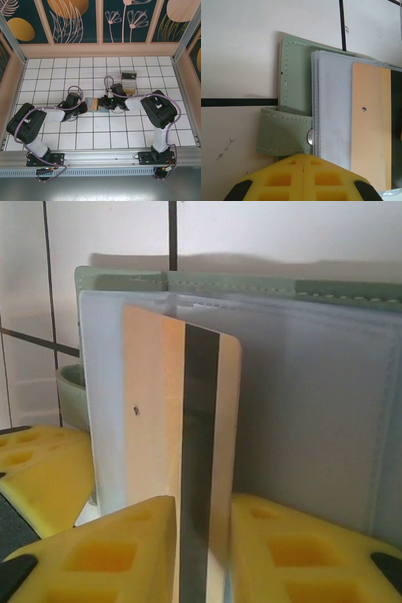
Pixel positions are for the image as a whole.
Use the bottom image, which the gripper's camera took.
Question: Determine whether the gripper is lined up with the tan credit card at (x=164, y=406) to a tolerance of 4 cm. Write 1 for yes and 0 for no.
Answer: 1

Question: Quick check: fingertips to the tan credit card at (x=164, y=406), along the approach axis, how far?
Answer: The tan credit card at (x=164, y=406): 1.5 cm.

